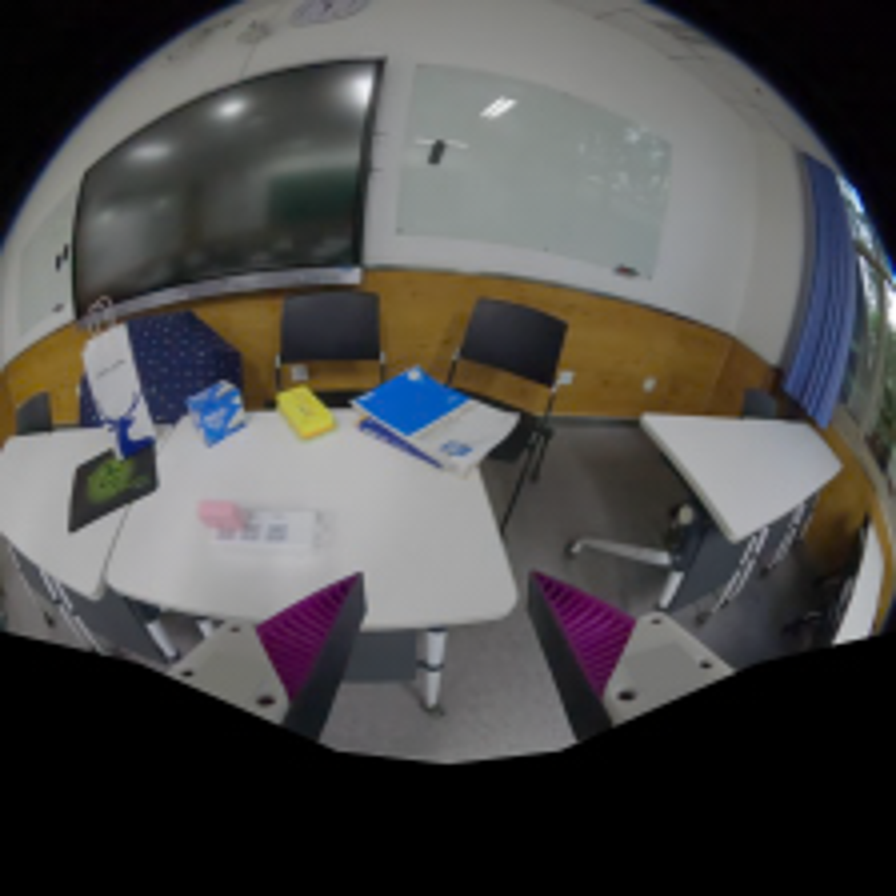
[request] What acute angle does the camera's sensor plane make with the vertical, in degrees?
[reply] 38 degrees
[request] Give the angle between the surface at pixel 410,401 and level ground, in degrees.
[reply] 5 degrees
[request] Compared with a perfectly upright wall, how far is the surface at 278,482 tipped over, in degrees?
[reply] 90 degrees
